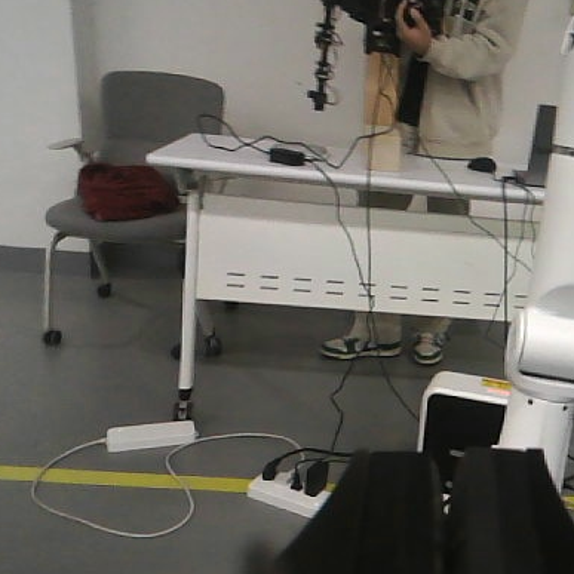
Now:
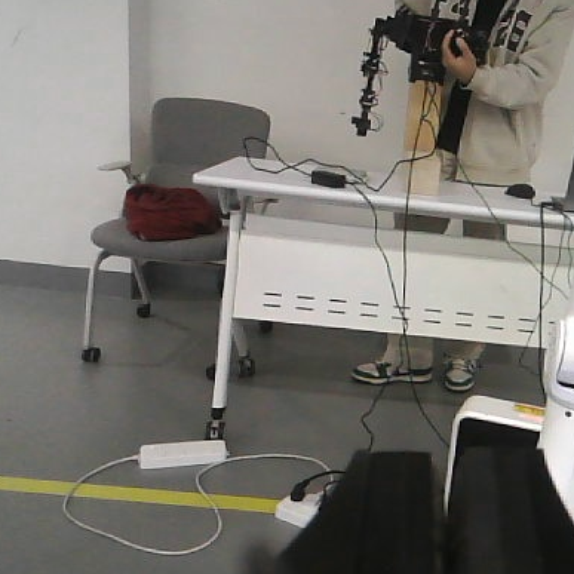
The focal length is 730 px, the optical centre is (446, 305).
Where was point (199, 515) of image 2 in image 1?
[170, 497]
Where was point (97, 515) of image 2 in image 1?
[66, 502]
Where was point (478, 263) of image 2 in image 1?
[442, 238]
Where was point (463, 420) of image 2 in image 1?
[432, 396]
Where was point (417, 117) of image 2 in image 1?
[374, 91]
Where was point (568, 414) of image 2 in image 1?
[531, 402]
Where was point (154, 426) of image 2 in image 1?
[121, 408]
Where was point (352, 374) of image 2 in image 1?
[320, 350]
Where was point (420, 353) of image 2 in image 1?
[388, 328]
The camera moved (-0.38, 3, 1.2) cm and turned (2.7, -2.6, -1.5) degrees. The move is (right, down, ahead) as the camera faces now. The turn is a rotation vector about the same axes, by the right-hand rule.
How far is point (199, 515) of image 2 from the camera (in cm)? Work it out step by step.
In image 1: (170, 497)
Lens distortion: small
With the camera's turn undone = (170, 497) rotated by (-2.7, 2.6, 1.5) degrees = (199, 524)
Parallax in y = 524 - 515 = 9 px, too small to triangulate
Depth by eye: about 185.0 cm
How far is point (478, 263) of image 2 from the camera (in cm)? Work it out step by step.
In image 1: (442, 238)
Lens distortion: small
With the camera's turn undone = (442, 238) rotated by (-2.7, 2.6, 1.5) degrees = (476, 273)
Parallax in y = 273 - 263 = 10 px
Pixels from centre = 273 - 305 = -32 px
Depth = (focal length * move down - pixels from centre * move ahead) / parallax = (730 * 3 - (-32) * 1.2) / 10 = (2190 - (-38.4)) / 10 = 2228.4 / 10 = 222.8 cm
